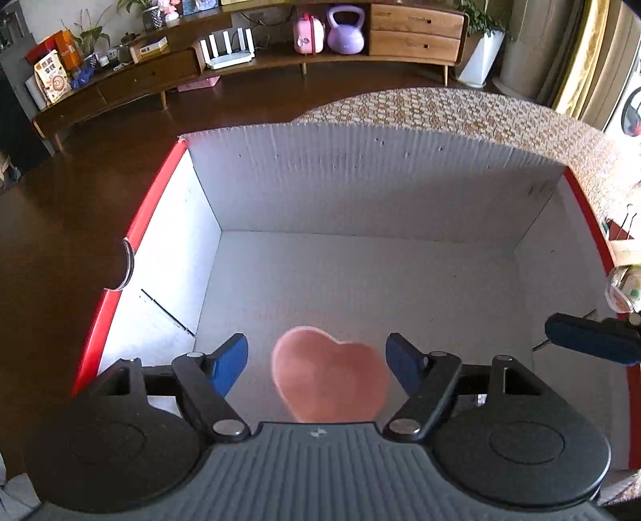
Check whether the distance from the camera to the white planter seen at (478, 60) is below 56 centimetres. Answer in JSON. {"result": false}
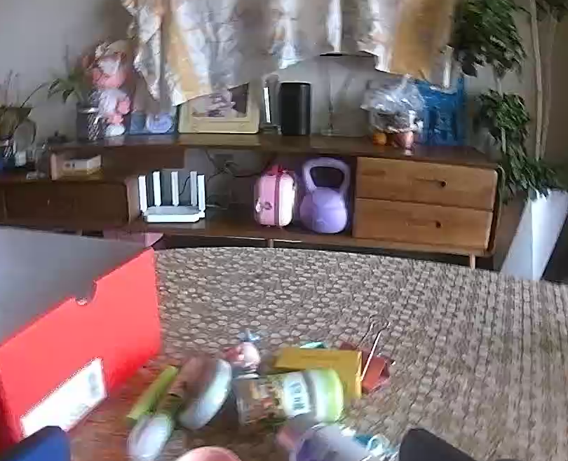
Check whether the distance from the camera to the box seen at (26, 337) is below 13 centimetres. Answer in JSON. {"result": false}
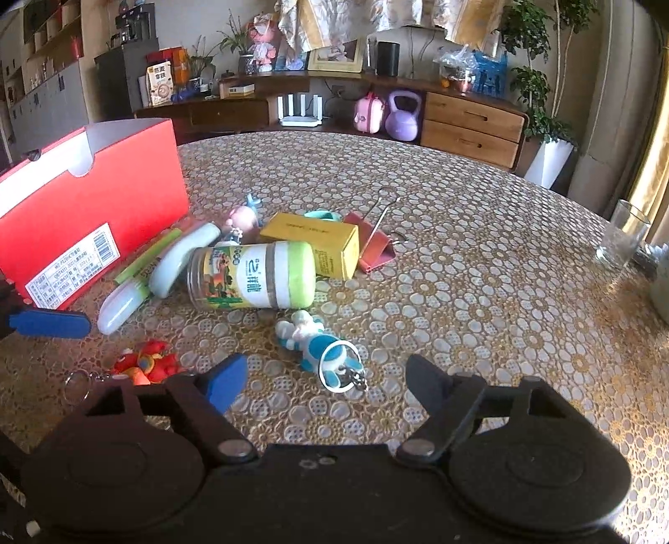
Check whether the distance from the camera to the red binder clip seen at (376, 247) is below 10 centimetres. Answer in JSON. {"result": false}
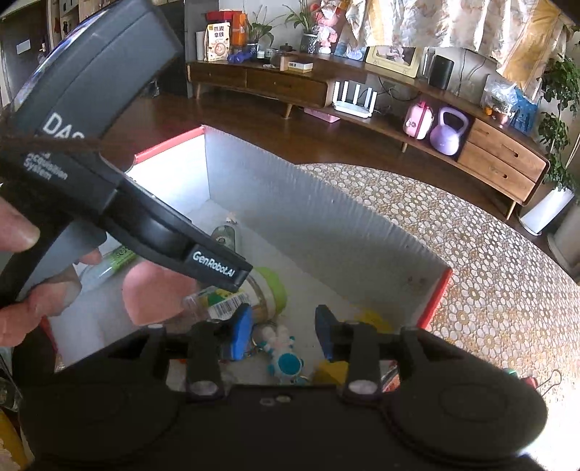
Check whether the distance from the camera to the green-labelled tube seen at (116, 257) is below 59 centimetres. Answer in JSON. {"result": true}
